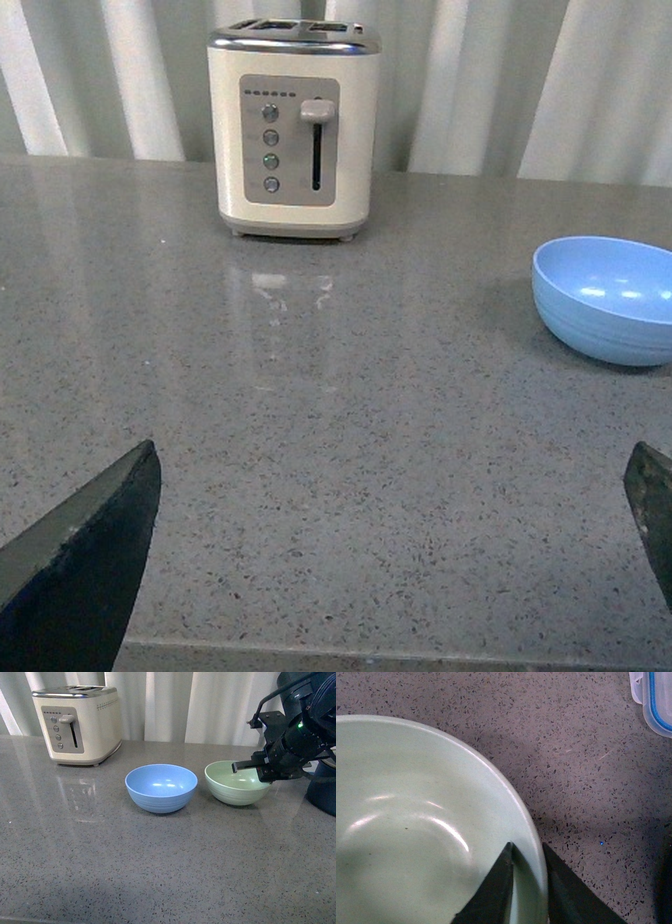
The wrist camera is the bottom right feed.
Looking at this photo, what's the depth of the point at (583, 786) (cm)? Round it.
14
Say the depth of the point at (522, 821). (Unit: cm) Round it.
8
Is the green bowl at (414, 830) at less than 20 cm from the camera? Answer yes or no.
yes
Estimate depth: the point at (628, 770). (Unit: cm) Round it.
14
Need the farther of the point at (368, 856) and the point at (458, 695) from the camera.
point at (458, 695)
